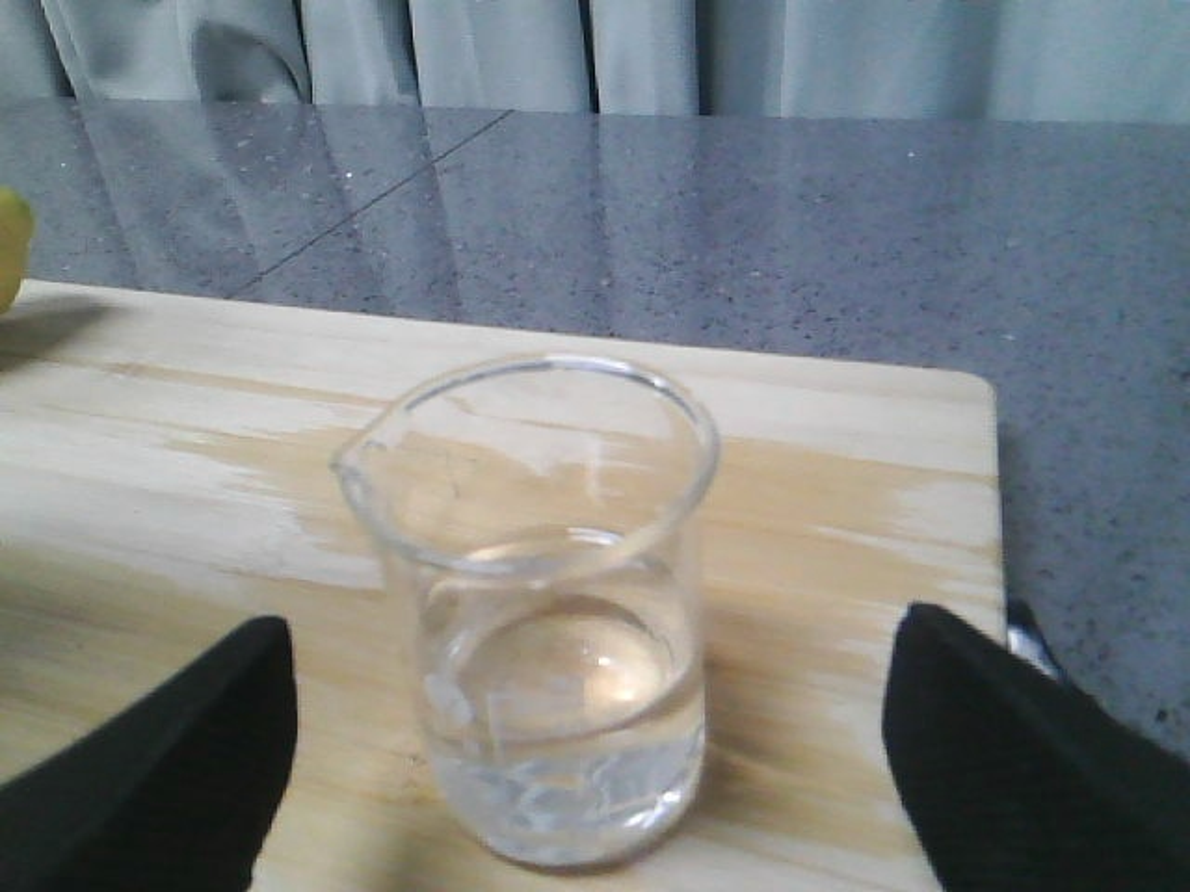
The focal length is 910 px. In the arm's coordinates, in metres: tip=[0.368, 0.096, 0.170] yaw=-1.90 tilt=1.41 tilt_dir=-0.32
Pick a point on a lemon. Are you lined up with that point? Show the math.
Lemon: at (13, 209)
Where the gripper would land if lowered straight down: (613, 726)
Error right in the picture ≈ -0.175 m
Error up in the picture ≈ 0.195 m
Picture right, in the arm's axes = (cos(yaw), sin(yaw)) = (cos(-1.90), sin(-1.90)) = (-0.323, -0.946)
Picture up, in the arm's axes = (-sin(yaw), cos(yaw)) = (0.946, -0.323)
Move = error right × picture right + error up × picture up = -0.175 × (-0.323, -0.946) + 0.195 × (0.946, -0.323) = (0.241, 0.103) m
New position = tip + move = (0.368, 0.096) + (0.241, 0.103) = (0.609, 0.199) m
Distance to move = √(0.241² + 0.103²) = 0.262 m
Lined up (within 0.02 m)? 0.262 ≥ 0.02, so no
